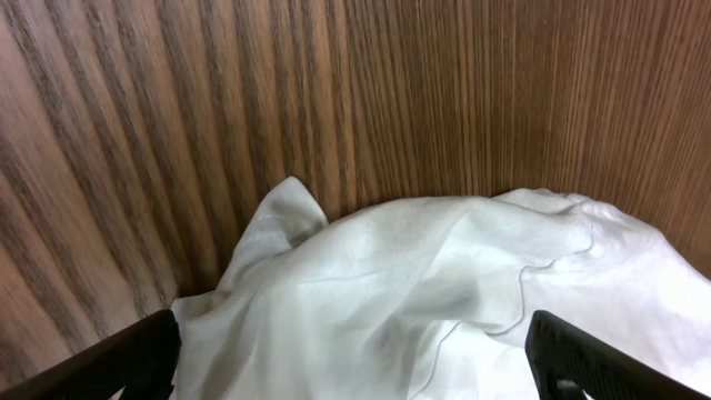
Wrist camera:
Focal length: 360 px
Q1. In terms of distance to the camera, which is greater: pixel x=693, y=142 or pixel x=188, y=367? Reply in plain English.
A1. Of pixel x=693, y=142 and pixel x=188, y=367, the more remote from the camera is pixel x=693, y=142.

Q2. pixel x=81, y=25 or pixel x=611, y=111 nearer to camera
Reply in plain English.
A2. The nearer to the camera, of pixel x=81, y=25 and pixel x=611, y=111, is pixel x=81, y=25.

Q3. Pixel x=178, y=40 — depth? Reply in plain English.
A3. The estimated depth of pixel x=178, y=40 from the camera is 8.1 centimeters.

Q4. Is the camera closer to pixel x=331, y=159 than to pixel x=136, y=376?
A4. nope

